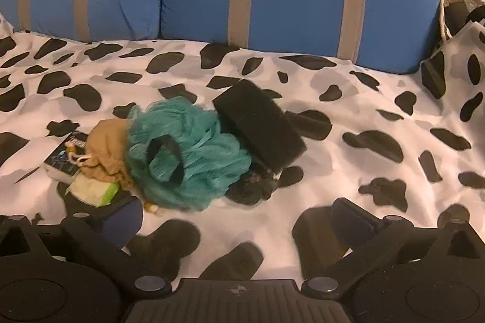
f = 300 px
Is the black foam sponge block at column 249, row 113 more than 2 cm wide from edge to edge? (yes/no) yes
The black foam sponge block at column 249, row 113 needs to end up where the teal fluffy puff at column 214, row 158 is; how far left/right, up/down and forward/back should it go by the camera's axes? 3.1 cm to the left / 3.9 cm down / 2.0 cm back
